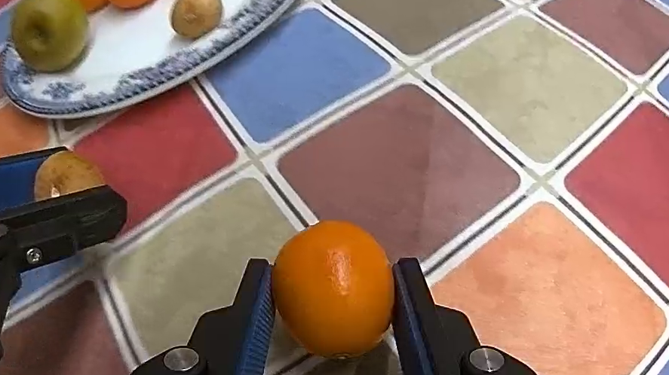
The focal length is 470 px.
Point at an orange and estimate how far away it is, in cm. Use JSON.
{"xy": [331, 279], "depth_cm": 10.1}
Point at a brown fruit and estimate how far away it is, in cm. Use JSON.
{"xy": [197, 10], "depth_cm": 21.2}
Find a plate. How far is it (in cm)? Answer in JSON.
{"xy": [134, 59], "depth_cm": 22.9}
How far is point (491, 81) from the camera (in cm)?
18.8
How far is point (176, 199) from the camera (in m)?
0.17
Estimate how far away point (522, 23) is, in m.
0.21
